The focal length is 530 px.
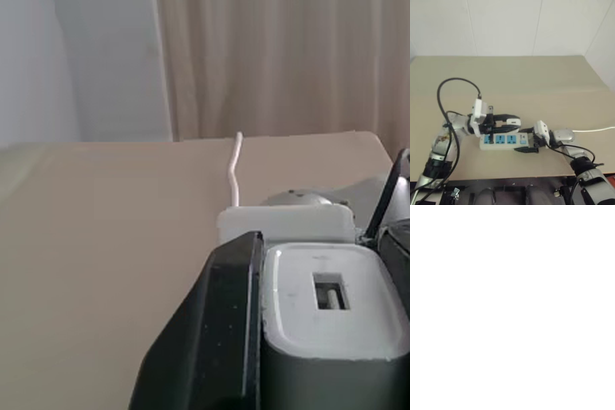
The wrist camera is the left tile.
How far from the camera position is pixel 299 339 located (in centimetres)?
7.0

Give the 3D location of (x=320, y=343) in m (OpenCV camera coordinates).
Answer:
(0.015, 0.018, 0.069)

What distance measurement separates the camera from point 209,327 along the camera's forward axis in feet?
0.222

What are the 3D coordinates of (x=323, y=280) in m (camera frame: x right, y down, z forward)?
(0.019, 0.012, 0.083)

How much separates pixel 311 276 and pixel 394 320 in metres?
0.015

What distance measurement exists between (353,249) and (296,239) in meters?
0.036

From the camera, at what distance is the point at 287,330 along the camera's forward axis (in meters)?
0.071

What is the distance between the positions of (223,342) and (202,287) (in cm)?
1.2

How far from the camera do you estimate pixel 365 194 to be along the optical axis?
0.277 metres

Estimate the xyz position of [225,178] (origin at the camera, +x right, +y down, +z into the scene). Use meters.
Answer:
(0.023, -0.027, 0.551)

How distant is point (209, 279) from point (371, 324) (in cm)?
2.4

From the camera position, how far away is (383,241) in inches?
3.53

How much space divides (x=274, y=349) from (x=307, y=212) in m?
0.065

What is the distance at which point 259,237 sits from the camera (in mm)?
96

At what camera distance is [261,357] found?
0.235 feet

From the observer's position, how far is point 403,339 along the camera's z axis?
0.227 ft

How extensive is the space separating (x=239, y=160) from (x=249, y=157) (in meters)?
0.015

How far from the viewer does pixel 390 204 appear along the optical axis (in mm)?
255
